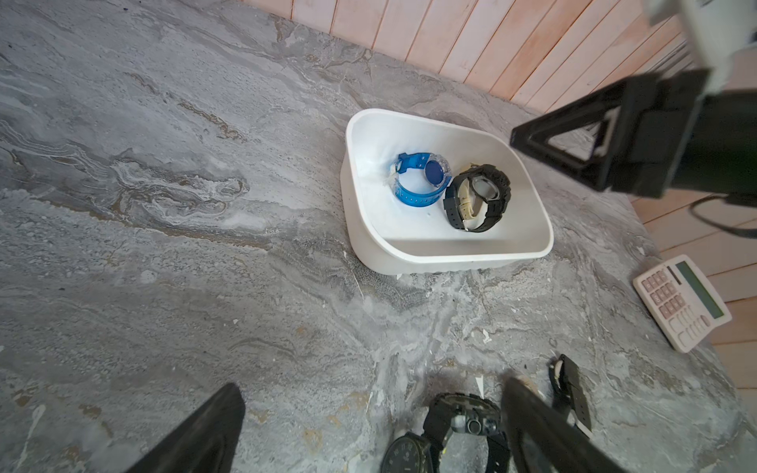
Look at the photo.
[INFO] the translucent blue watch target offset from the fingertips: Right: 68 millimetres, up: 23 millimetres, forward: 268 millimetres
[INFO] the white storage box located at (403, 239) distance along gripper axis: 201 millimetres
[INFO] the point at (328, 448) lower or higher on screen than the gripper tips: Lower
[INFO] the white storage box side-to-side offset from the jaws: Right: 35 millimetres
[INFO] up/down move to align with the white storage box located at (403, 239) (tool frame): Down: 42 millimetres
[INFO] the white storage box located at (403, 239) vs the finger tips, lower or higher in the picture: Higher
